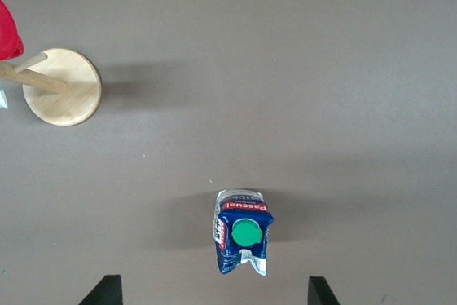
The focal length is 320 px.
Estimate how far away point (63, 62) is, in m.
0.51
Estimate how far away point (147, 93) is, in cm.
53.4
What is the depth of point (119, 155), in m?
0.55
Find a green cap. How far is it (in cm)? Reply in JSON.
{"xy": [247, 233], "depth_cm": 37.1}
